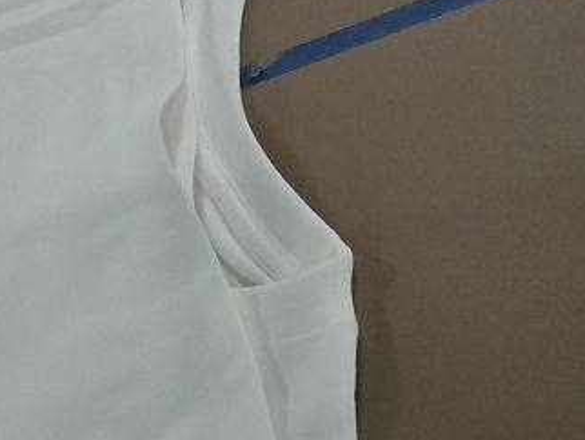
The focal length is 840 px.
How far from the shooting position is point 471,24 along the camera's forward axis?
0.310m

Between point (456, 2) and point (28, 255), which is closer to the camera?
point (456, 2)

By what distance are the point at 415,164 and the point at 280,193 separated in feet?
0.169

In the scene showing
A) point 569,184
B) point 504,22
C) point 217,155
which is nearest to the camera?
point 569,184

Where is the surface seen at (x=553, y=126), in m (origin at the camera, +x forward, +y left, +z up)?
(0.288, -0.092, 0.033)

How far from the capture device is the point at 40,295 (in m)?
0.335

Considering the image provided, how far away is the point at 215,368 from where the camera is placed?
300 millimetres

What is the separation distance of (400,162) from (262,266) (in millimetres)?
63

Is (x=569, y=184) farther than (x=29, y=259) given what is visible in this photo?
No

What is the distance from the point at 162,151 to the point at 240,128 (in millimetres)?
31

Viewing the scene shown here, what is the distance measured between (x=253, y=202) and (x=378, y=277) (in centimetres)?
5.7

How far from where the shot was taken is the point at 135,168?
13.21 inches

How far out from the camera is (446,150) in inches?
11.81

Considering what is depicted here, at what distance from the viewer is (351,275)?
0.296 m

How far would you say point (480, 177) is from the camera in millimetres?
292

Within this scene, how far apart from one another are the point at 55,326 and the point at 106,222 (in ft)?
0.140

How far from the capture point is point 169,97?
341 mm

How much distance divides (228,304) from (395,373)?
0.214 ft

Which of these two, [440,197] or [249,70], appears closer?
[440,197]

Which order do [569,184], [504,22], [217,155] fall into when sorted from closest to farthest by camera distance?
[569,184] < [504,22] < [217,155]

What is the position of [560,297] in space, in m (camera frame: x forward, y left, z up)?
(0.271, -0.089, -0.026)

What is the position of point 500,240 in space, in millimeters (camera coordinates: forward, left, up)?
(283, -71, -7)

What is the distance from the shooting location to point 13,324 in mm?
337
